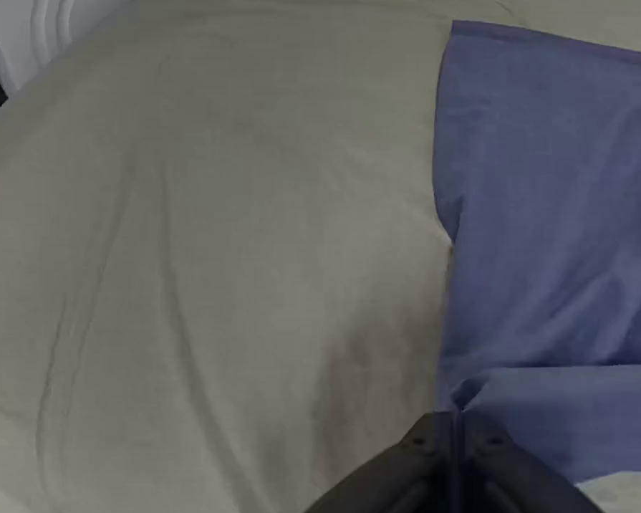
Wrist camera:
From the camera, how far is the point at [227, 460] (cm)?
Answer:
17.3
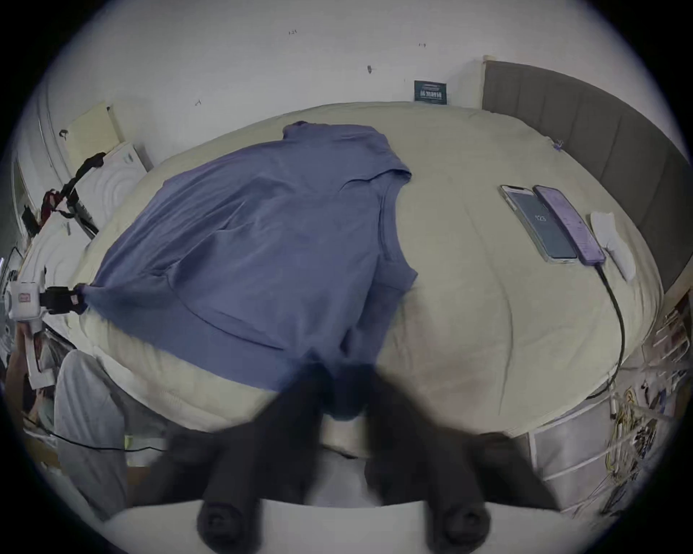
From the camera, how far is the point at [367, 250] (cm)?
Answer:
18.9
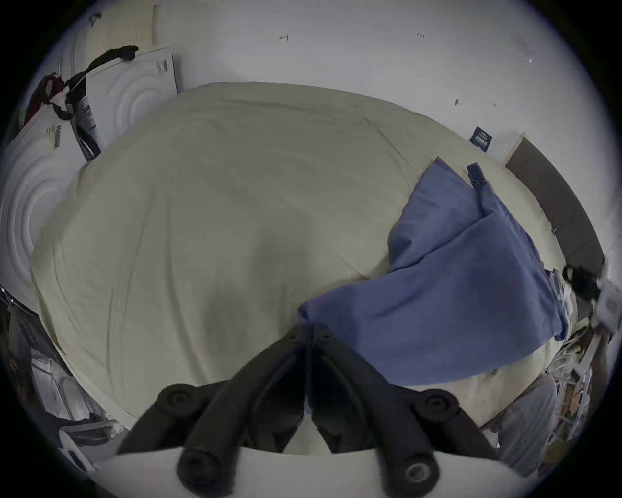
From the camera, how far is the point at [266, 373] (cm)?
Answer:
6.2
